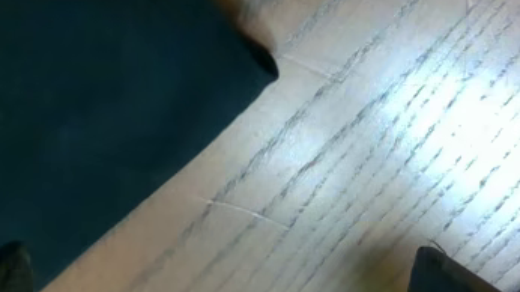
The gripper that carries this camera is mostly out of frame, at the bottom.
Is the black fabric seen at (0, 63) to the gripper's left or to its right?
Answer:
left
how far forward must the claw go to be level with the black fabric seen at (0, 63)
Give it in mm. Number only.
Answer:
84
